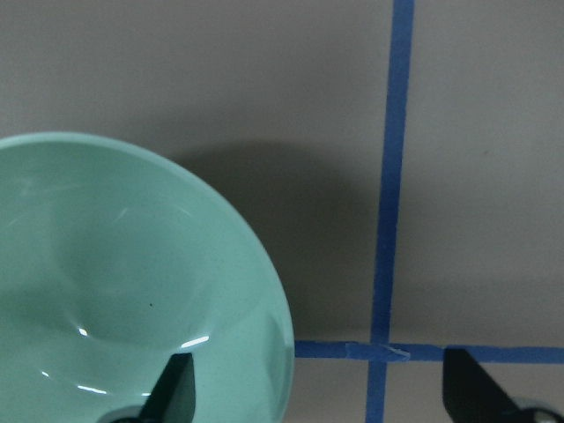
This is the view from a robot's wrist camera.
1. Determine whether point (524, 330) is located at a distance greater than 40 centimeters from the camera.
nope
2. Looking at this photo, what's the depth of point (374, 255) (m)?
0.208 meters, roughly.
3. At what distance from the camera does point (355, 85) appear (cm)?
Estimated at 19.4 centimeters.
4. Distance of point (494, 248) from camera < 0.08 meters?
nope
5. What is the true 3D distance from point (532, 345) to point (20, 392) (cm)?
Straight line: 25.5 centimeters.
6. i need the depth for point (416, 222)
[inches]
It's about 8.1 inches away.
